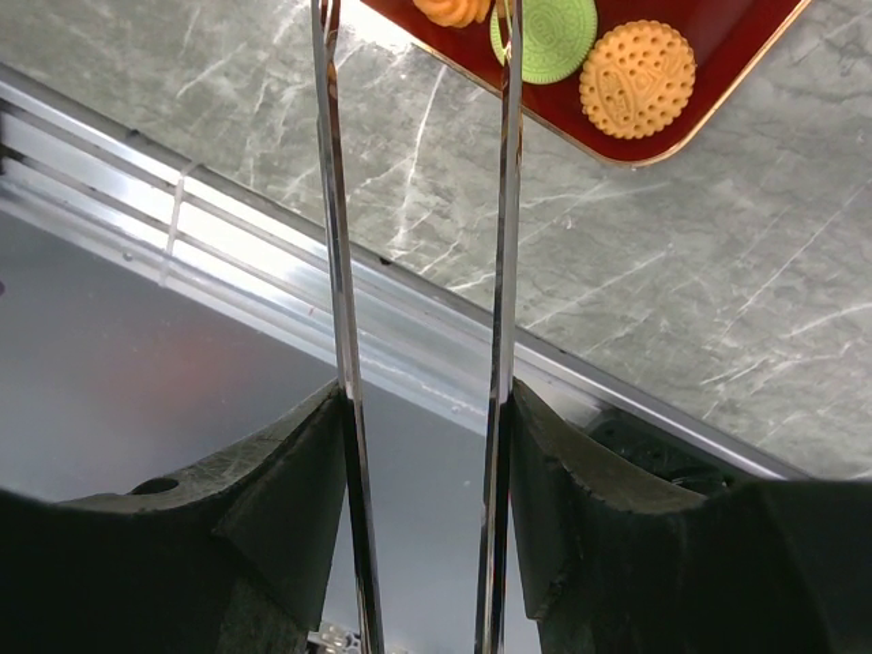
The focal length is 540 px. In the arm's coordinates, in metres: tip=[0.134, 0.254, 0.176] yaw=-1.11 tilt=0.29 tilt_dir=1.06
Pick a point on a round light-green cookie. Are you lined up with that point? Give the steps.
Round light-green cookie: at (545, 34)
Where the gripper would land: (491, 174)
Error right in the image: about 0.021 m
Error up in the image: about 0.068 m
Image right, in the arm's axes = (cos(yaw), sin(yaw)) = (cos(-1.11), sin(-1.11)) = (0.445, -0.896)
Image up, in the arm's axes = (-sin(yaw), cos(yaw)) = (0.896, 0.445)
Move = error right * image right + error up * image up = 0.021 * (0.445, -0.896) + 0.068 * (0.896, 0.445) = (0.070, 0.011) m
New position = tip + move = (0.134, 0.254) + (0.070, 0.011) = (0.204, 0.265) m
Length of the move = sqrt(0.070^2 + 0.011^2) = 0.071 m
Lined up (within 0.02 m)? 0.071 >= 0.02, so no
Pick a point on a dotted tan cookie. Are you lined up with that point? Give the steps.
Dotted tan cookie: at (638, 78)
Where the gripper would land: (491, 174)
Error right in the image: about 0.063 m
Error up in the image: about 0.053 m
Image right, in the arm's axes = (cos(yaw), sin(yaw)) = (cos(-1.11), sin(-1.11)) = (0.445, -0.896)
Image up, in the arm's axes = (-sin(yaw), cos(yaw)) = (0.896, 0.445)
Move = error right * image right + error up * image up = 0.063 * (0.445, -0.896) + 0.053 * (0.896, 0.445) = (0.076, -0.033) m
New position = tip + move = (0.134, 0.254) + (0.076, -0.033) = (0.210, 0.221) m
Length of the move = sqrt(0.076^2 + (-0.033)^2) = 0.083 m
Lined up (within 0.02 m)? 0.083 >= 0.02, so no
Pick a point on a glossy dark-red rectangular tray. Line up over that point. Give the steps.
Glossy dark-red rectangular tray: at (729, 27)
Where the gripper would land: (491, 174)
Error right in the image: about 0.097 m
Error up in the image: about 0.071 m
Image right, in the arm's axes = (cos(yaw), sin(yaw)) = (cos(-1.11), sin(-1.11)) = (0.445, -0.896)
Image up, in the arm's axes = (-sin(yaw), cos(yaw)) = (0.896, 0.445)
Move = error right * image right + error up * image up = 0.097 * (0.445, -0.896) + 0.071 * (0.896, 0.445) = (0.107, -0.055) m
New position = tip + move = (0.134, 0.254) + (0.107, -0.055) = (0.241, 0.199) m
Length of the move = sqrt(0.107^2 + (-0.055)^2) = 0.120 m
Lined up before moving (within 0.02 m)? 0.120 >= 0.02, so no
